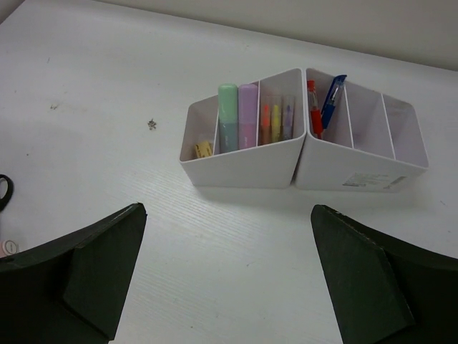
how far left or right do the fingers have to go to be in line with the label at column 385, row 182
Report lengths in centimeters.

19.5 cm right to line up with the label at column 385, row 182.

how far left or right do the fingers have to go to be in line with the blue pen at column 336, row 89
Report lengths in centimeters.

12.5 cm right to line up with the blue pen at column 336, row 89.

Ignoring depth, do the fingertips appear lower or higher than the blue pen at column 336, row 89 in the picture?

The fingertips are lower in the picture.

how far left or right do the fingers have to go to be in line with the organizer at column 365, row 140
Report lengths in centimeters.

18.4 cm right to line up with the organizer at column 365, row 140.

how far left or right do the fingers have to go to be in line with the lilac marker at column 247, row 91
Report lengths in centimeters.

2.3 cm right to line up with the lilac marker at column 247, row 91.

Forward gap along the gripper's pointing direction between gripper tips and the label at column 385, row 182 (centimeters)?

Looks like 13.5 cm.

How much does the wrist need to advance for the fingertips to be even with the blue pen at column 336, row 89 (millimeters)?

About 200 mm, forward only.

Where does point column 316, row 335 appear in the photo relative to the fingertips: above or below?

In the photo, point column 316, row 335 is below the fingertips.

